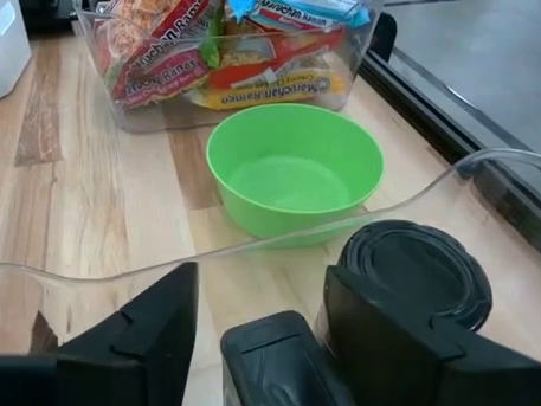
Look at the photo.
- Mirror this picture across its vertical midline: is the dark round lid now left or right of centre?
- Left.
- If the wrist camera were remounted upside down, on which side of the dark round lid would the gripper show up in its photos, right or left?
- Right.
